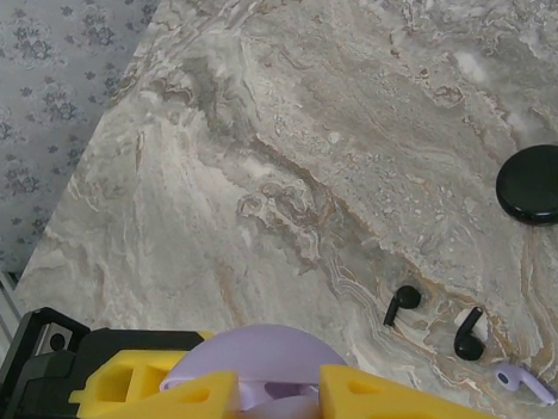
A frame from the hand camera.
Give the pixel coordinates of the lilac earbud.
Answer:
x=279, y=416
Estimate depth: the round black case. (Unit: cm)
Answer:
27.1 cm
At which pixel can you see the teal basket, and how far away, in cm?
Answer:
no teal basket in this image
